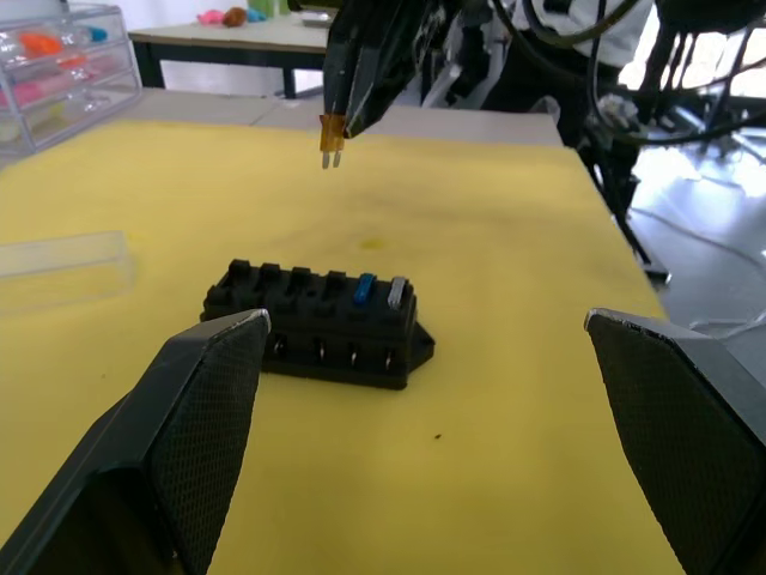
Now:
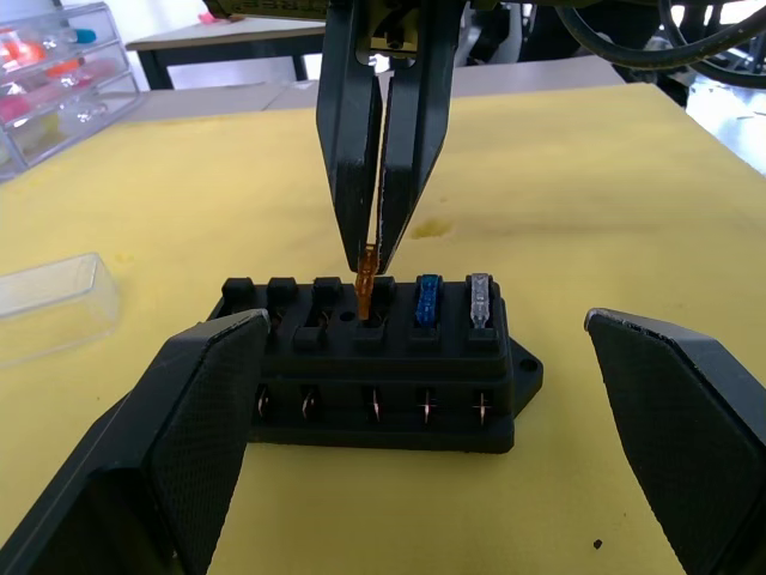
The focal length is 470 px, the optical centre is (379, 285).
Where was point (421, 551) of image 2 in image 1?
[338, 435]
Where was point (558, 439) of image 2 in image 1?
[435, 385]
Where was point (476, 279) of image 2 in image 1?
[397, 280]
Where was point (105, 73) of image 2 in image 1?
[112, 70]
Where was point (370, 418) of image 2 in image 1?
[317, 359]
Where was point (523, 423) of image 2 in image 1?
[416, 375]
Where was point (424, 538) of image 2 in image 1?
[341, 429]
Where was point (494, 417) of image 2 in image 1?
[395, 366]
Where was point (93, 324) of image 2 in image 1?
[114, 284]
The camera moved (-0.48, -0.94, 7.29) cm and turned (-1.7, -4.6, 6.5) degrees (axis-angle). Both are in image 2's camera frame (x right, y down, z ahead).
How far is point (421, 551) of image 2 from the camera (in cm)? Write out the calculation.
Match in image 1: (338, 435)
Lens distortion: small
Without the rotation = (338, 435) rotated by (1.7, 4.6, -6.5) degrees = (392, 421)
Disparity in y = 421 - 551 = -130 px
Pixels from centre = 421 - 285 = 136 px
Depth = (focal length · move down - pixels from centre · move ahead) / disparity = (470 · (-0.94) - 136 · 7.29) / (-130) = (-441.8 - 991.44) / (-130) = -1433.24 / (-130) = 11.0 cm
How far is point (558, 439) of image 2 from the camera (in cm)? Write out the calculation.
Match in image 1: (435, 385)
Lens distortion: small
Without the rotation = (435, 385) rotated by (1.7, 4.6, -6.5) degrees = (484, 363)
Disparity in y = 363 - 439 = -76 px
Pixels from centre = 363 - 285 = 78 px
Depth = (focal length · move down - pixels from centre · move ahead) / disparity = (470 · (-0.94) - 78 · 7.29) / (-76) = (-441.8 - 568.62) / (-76) = -1010.42 / (-76) = 13.3 cm
